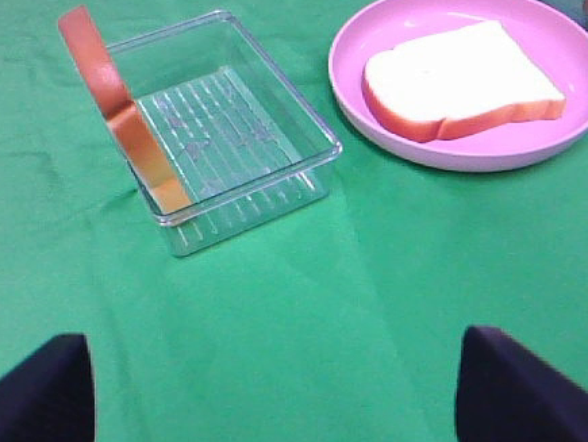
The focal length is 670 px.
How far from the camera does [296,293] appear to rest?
423mm

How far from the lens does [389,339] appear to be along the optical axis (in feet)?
1.318

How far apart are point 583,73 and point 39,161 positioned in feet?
1.389

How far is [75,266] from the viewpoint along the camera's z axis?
1.446 feet

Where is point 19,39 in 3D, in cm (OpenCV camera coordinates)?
(-25.4, -16.8, 60.9)

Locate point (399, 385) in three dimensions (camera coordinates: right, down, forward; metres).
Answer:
(0.059, 0.093, 0.383)

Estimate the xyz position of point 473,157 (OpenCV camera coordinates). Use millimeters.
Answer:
(123, -44, 462)

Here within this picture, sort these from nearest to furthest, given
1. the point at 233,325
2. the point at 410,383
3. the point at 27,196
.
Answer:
the point at 410,383
the point at 233,325
the point at 27,196

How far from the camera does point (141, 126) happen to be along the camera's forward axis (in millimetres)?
388

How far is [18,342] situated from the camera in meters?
0.406

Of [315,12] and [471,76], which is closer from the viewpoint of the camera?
[471,76]

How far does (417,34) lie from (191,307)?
316 mm

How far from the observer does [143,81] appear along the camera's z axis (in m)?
0.547

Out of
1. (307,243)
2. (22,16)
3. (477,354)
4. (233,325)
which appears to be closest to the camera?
(477,354)

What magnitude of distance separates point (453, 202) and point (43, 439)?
402 millimetres

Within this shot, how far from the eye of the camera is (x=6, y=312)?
0.420 metres

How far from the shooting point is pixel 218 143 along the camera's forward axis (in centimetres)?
51.1

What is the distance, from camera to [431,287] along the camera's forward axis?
0.424 meters

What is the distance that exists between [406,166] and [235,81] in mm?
165

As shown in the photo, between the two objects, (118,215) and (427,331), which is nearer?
(427,331)

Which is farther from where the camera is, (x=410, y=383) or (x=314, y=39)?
(x=314, y=39)

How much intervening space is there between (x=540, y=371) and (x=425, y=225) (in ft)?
1.178

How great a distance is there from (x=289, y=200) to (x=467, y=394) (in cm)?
34.6
